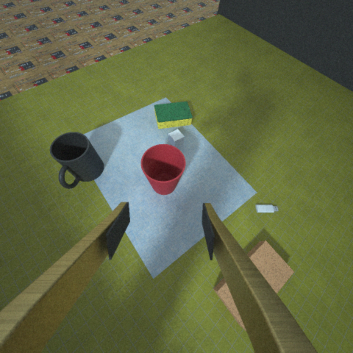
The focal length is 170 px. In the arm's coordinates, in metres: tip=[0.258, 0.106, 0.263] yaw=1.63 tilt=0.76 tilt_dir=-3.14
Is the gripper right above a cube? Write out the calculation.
Cube: pixel (175, 138)
Where the gripper would land if lowered straight down: (166, 240)
Offset right in the image ~ 0.013 m
Offset up in the image ~ 0.252 m
Image right, in the arm's axes = (cos(yaw), sin(yaw)) = (cos(1.63), sin(1.63)) = (-0.059, 0.998)
Image up, in the arm's axes = (-sin(yaw), cos(yaw)) = (-0.998, -0.059)
Move = offset right * image right + offset up * image up = 0.013 * (-0.059, 0.998) + 0.252 * (-0.998, -0.059) = (-0.252, -0.002) m
Target = tip + move = (0.258, 0.106) + (-0.252, -0.002) = (0.006, 0.104) m
Distance to move = sqrt((-0.252)**2 + (-0.002)**2) = 0.252 m
Lined up (within 0.02 m)? 0.252 >= 0.02, so no
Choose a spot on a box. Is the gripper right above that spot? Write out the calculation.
Box: pixel (268, 269)
Where the gripper would land if lowered straight down: (166, 240)
Offset right in the image ~ 0.201 m
Offset up in the image ~ -0.052 m
Image right, in the arm's axes = (cos(yaw), sin(yaw)) = (cos(1.63), sin(1.63)) = (-0.059, 0.998)
Image up, in the arm's axes = (-sin(yaw), cos(yaw)) = (-0.998, -0.059)
Move = offset right * image right + offset up * image up = 0.201 * (-0.059, 0.998) + (-0.052) * (-0.998, -0.059) = (0.040, 0.204) m
Target = tip + move = (0.258, 0.106) + (0.040, 0.204) = (0.298, 0.310) m
Distance to move = sqrt(0.040**2 + 0.204**2) = 0.208 m
Lined up (within 0.02 m)? 0.208 >= 0.02, so no
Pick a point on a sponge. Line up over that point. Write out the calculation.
Sponge: pixel (172, 115)
Where the gripper would land if lowered straight down: (166, 240)
Offset right in the image ~ 0.003 m
Offset up in the image ~ 0.332 m
Image right, in the arm's axes = (cos(yaw), sin(yaw)) = (cos(1.63), sin(1.63)) = (-0.059, 0.998)
Image up, in the arm's axes = (-sin(yaw), cos(yaw)) = (-0.998, -0.059)
Move = offset right * image right + offset up * image up = 0.003 * (-0.059, 0.998) + 0.332 * (-0.998, -0.059) = (-0.332, -0.017) m
Target = tip + move = (0.258, 0.106) + (-0.332, -0.017) = (-0.074, 0.089) m
Distance to move = sqrt((-0.332)**2 + (-0.017)**2) = 0.332 m
Already lined up (within 0.02 m)? 0.332 >= 0.02, so no
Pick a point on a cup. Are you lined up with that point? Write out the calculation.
Cup: pixel (163, 167)
Where the gripper would land if lowered straight down: (166, 240)
Offset right in the image ~ -0.015 m
Offset up in the image ~ 0.165 m
Image right, in the arm's axes = (cos(yaw), sin(yaw)) = (cos(1.63), sin(1.63)) = (-0.059, 0.998)
Image up, in the arm's axes = (-sin(yaw), cos(yaw)) = (-0.998, -0.059)
Move = offset right * image right + offset up * image up = -0.015 * (-0.059, 0.998) + 0.165 * (-0.998, -0.059) = (-0.164, -0.025) m
Target = tip + move = (0.258, 0.106) + (-0.164, -0.025) = (0.094, 0.081) m
Distance to move = sqrt((-0.164)**2 + (-0.025)**2) = 0.166 m
Lined up (within 0.02 m)? 0.166 >= 0.02, so no
